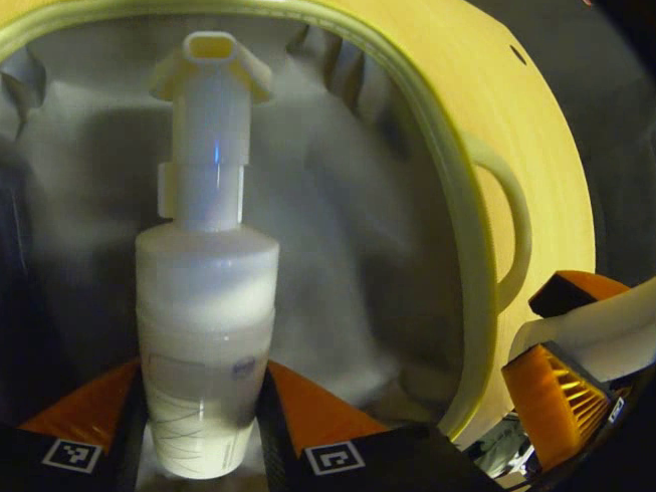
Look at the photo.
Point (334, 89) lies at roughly 16.5 cm from the camera.
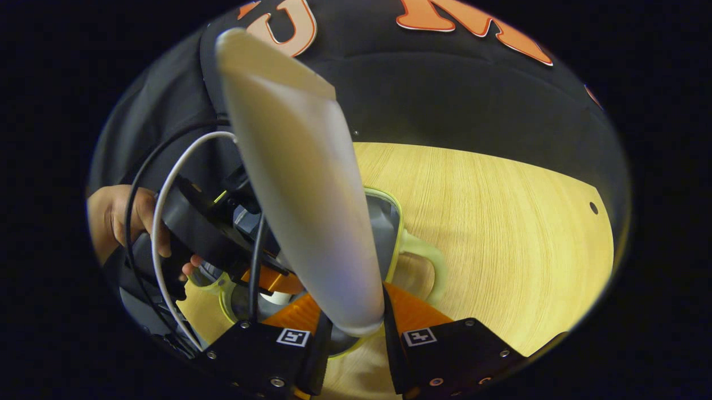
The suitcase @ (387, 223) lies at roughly 27.5 cm from the camera.
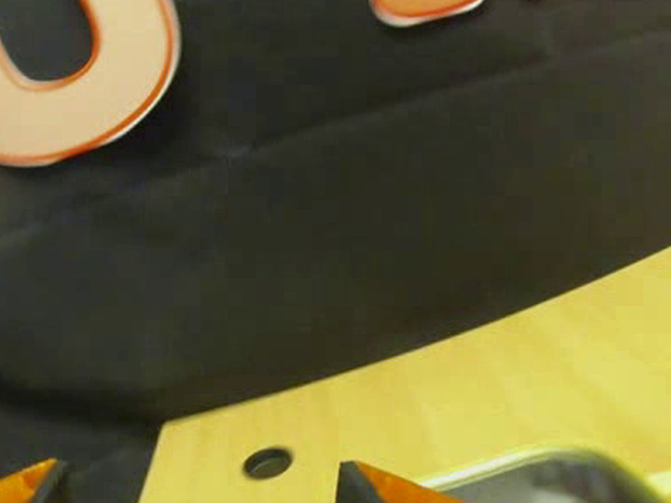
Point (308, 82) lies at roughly 49.6 cm from the camera.
